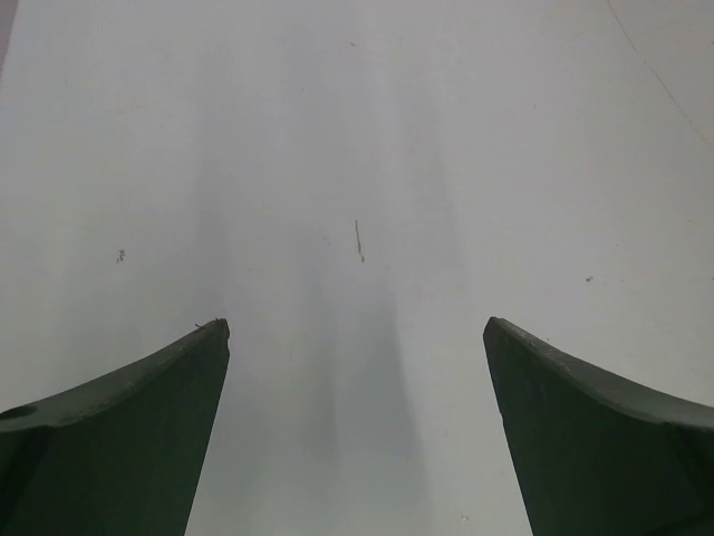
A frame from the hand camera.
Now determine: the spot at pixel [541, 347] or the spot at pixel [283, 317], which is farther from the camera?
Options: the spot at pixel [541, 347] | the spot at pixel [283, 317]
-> the spot at pixel [283, 317]
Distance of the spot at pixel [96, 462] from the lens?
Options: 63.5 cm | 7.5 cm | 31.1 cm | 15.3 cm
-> 7.5 cm
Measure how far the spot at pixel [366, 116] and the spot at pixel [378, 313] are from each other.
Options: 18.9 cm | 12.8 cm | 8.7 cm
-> 12.8 cm
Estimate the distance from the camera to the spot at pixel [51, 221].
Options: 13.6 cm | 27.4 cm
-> 27.4 cm
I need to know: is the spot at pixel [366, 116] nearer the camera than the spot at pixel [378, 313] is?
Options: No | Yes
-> No
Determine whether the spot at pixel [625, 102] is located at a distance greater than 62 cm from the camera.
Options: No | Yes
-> No
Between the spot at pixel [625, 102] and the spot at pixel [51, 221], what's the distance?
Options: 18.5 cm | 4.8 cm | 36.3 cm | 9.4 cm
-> 36.3 cm
